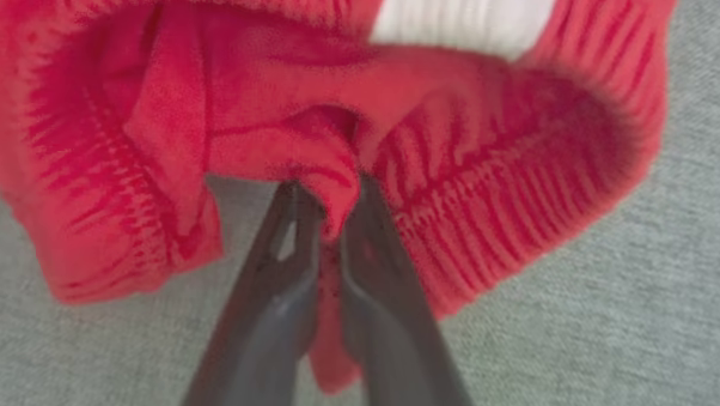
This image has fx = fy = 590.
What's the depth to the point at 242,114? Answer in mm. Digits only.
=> 95
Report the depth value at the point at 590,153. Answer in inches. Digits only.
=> 4
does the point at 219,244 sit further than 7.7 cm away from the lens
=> Yes.
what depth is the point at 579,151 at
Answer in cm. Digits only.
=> 10
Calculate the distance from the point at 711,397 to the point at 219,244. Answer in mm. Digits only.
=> 100
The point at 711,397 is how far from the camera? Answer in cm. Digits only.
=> 13
